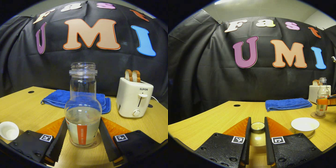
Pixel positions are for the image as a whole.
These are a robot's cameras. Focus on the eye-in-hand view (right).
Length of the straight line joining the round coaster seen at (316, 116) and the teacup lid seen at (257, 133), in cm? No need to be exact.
Close to 34 cm.
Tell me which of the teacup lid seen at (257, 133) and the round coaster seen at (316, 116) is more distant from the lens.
Looks like the round coaster.
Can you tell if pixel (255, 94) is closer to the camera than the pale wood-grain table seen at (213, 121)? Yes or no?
no
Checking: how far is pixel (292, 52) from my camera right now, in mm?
555 mm from the camera.
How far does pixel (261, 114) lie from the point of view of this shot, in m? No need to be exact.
0.38 m from the camera.
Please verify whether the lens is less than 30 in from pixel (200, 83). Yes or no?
yes
